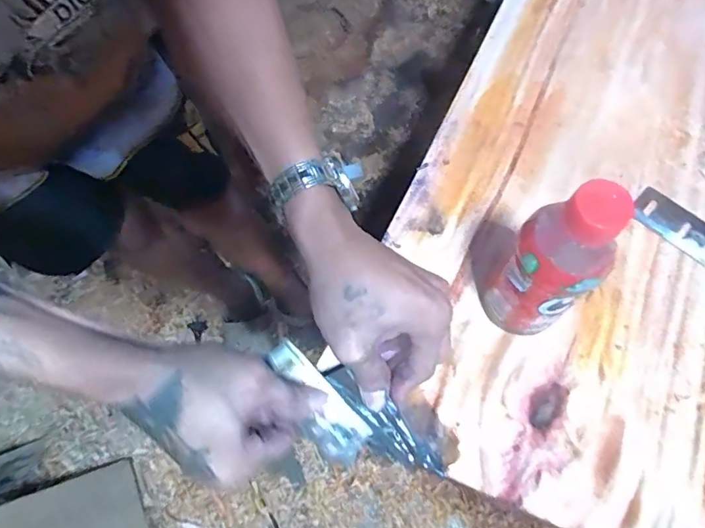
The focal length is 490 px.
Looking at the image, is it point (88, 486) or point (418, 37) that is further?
point (418, 37)

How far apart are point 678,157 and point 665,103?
0.195ft

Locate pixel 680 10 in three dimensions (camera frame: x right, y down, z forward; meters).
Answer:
(0.354, -0.274, 0.506)

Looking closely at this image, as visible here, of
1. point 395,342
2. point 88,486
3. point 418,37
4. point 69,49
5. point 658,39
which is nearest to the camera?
point 69,49

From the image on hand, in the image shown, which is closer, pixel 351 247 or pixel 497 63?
pixel 351 247

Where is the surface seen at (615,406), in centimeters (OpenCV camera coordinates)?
(19.7, 10.6, 36.9)

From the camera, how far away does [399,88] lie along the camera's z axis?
1.507 metres

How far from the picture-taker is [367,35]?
5.307 feet

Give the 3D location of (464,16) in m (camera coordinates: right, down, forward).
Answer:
(0.381, -0.839, 1.605)

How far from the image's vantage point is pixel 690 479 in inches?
13.87

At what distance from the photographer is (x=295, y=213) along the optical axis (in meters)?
0.319

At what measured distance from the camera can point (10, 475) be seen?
3.391 feet

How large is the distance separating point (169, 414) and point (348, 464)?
89.5 centimetres

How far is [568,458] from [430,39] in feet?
5.050

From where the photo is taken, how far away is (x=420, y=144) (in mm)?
1455

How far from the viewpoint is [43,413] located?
1.158 metres

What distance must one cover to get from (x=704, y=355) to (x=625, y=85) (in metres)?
0.262

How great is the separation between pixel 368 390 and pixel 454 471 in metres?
0.087

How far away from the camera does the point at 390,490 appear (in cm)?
110.4

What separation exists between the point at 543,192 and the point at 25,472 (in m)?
1.157

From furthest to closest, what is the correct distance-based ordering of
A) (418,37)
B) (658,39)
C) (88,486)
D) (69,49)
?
(418,37) → (88,486) → (658,39) → (69,49)

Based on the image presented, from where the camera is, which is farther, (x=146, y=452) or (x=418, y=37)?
(x=418, y=37)

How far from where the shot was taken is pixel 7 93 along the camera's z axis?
295mm
